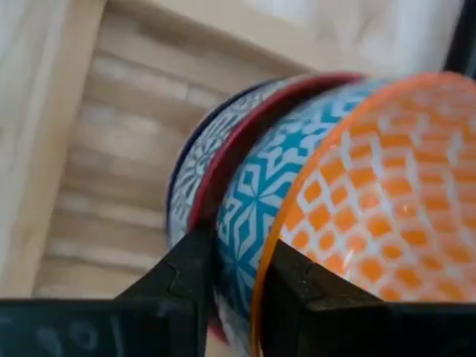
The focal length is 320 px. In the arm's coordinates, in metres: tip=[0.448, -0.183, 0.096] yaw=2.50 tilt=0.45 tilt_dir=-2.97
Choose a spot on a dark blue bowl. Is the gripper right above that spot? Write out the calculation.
Dark blue bowl: pixel (179, 183)
Going straight down, the gripper lands at: (170, 207)
Gap right in the image ≈ -0.015 m, ignoring height (the point only appears right of the landing spot because of the viewpoint)
Gap up in the image ≈ 0.018 m
Image right, in the arm's axes = (cos(yaw), sin(yaw)) = (cos(2.50), sin(2.50)) = (-0.801, 0.598)
Image up, in the arm's axes = (-sin(yaw), cos(yaw)) = (-0.598, -0.801)
Move = gap right × image right + gap up × image up = -0.015 × (-0.801, 0.598) + 0.018 × (-0.598, -0.801) = (0.001, -0.023) m
New position = tip + move = (0.448, -0.183) + (0.001, -0.023) = (0.449, -0.206) m
Length of the move = √(0.001² + (-0.023)²) = 0.023 m
Lined up (within 0.02 m)? 0.023 ≥ 0.02, so no
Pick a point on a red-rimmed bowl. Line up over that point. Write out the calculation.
Red-rimmed bowl: pixel (218, 157)
Going straight down, the gripper lands at: (170, 207)
Gap right in the image ≈ -0.008 m, ignoring height (the point only appears right of the landing spot because of the viewpoint)
Gap up in the image ≈ 0.027 m
Image right, in the arm's axes = (cos(yaw), sin(yaw)) = (cos(2.50), sin(2.50)) = (-0.801, 0.598)
Image up, in the arm's axes = (-sin(yaw), cos(yaw)) = (-0.598, -0.801)
Move = gap right × image right + gap up × image up = -0.008 × (-0.801, 0.598) + 0.027 × (-0.598, -0.801) = (-0.010, -0.026) m
New position = tip + move = (0.448, -0.183) + (-0.010, -0.026) = (0.438, -0.209) m
Length of the move = √((-0.010)² + (-0.026)²) = 0.028 m
Lined up to begin with (within 0.02 m)? 0.028 ≥ 0.02, so no
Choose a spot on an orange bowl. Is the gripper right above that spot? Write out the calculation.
Orange bowl: pixel (382, 198)
Going straight down, the gripper lands at: (170, 207)
Gap right in the image ≈ 0.072 m
Gap up in the image ≈ 0.010 m
Image right, in the arm's axes = (cos(yaw), sin(yaw)) = (cos(2.50), sin(2.50)) = (-0.801, 0.598)
Image up, in the arm's axes = (-sin(yaw), cos(yaw)) = (-0.598, -0.801)
Move = gap right × image right + gap up × image up = 0.072 × (-0.801, 0.598) + 0.010 × (-0.598, -0.801) = (-0.064, 0.035) m
New position = tip + move = (0.448, -0.183) + (-0.064, 0.035) = (0.384, -0.148) m
Length of the move = √((-0.064)² + 0.035²) = 0.073 m
Lined up (within 0.02 m)? 0.073 ≥ 0.02, so no
